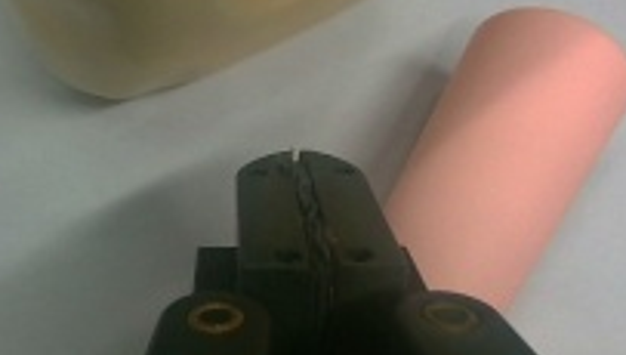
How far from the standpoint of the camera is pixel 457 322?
6.9cm

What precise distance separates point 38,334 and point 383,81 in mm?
83

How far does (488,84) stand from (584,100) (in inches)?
0.60

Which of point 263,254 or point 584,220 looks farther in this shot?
point 584,220

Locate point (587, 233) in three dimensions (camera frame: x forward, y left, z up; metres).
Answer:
(0.140, -0.054, -0.011)

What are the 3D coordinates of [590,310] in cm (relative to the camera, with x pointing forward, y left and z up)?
(13.5, -5.3, -2.6)

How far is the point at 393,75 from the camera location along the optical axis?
0.464 feet

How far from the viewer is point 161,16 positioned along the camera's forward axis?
0.317 ft

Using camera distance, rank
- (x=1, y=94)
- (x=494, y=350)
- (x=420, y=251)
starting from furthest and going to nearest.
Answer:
(x=1, y=94) → (x=420, y=251) → (x=494, y=350)

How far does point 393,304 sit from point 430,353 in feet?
0.040

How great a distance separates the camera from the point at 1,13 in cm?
12.7

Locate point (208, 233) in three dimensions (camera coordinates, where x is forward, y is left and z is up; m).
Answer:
(0.123, 0.020, -0.010)

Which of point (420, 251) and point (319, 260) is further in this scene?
point (420, 251)

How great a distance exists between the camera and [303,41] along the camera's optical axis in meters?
0.140

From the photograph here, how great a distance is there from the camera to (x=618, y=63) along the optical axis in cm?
11.6

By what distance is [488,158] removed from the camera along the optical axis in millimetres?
108

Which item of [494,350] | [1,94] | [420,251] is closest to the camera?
[494,350]

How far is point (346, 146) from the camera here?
13.5cm

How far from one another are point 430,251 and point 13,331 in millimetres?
71

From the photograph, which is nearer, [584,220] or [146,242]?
[146,242]

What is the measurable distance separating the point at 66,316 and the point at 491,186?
0.074 meters

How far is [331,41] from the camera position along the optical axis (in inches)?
5.55
